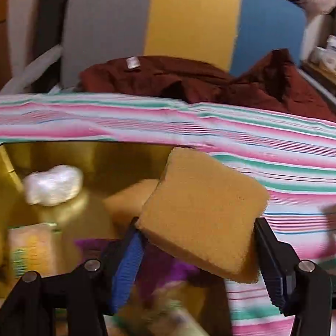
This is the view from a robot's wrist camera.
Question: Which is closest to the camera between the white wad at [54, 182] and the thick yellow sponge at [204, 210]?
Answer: thick yellow sponge

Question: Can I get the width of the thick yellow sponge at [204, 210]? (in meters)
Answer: 0.054

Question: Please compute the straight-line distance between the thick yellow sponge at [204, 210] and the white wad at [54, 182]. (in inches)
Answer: 7.7

